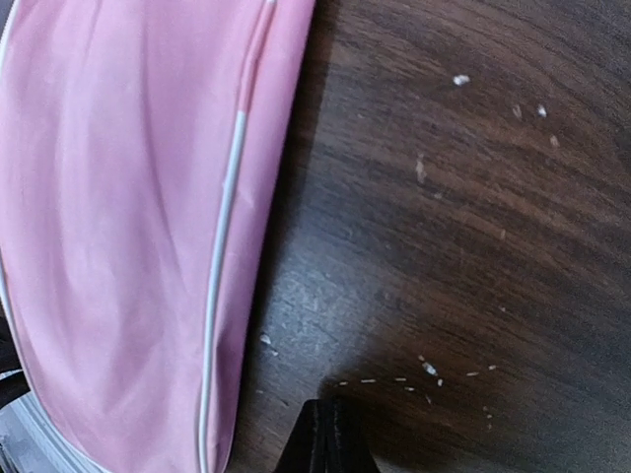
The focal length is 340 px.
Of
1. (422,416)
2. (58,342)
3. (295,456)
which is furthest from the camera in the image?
(58,342)

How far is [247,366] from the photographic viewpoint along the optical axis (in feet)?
0.335

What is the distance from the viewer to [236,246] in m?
0.093

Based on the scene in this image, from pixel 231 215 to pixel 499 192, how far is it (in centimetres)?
7.1

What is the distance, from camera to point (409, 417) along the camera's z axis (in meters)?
0.086

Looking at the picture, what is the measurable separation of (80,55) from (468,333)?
192 mm

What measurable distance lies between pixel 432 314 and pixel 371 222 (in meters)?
0.028

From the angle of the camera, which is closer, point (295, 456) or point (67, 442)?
point (295, 456)

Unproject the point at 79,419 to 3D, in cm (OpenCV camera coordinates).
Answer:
(-15.9, 12.2, 15.7)

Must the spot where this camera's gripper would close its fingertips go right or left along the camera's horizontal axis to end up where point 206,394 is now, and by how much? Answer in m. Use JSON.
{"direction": "left", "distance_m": 0.042}

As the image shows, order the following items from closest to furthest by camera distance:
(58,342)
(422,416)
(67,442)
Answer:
(422,416) < (58,342) < (67,442)

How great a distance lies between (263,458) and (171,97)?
0.442 ft

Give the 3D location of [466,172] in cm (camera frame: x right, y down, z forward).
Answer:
(3.5, -1.5, 7.3)

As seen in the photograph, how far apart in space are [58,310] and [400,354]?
175mm

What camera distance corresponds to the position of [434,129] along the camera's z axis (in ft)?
0.245

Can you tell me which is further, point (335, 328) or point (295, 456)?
point (335, 328)

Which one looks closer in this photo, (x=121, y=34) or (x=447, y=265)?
(x=447, y=265)

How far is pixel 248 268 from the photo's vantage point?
0.093 m

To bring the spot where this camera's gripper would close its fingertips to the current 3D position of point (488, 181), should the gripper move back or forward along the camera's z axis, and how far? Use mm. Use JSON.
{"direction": "back", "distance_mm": 20}

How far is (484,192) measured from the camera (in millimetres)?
72

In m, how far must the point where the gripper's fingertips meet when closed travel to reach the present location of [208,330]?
0.045

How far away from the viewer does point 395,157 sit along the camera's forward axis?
79mm

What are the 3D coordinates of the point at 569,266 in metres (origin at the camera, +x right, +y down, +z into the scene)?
(0.062, 0.008, 0.067)

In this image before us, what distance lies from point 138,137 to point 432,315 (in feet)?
0.365

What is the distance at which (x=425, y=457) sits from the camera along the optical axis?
0.085 metres

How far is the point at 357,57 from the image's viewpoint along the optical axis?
0.078m

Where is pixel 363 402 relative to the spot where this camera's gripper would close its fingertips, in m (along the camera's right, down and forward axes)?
(0.011, -0.005, -0.002)
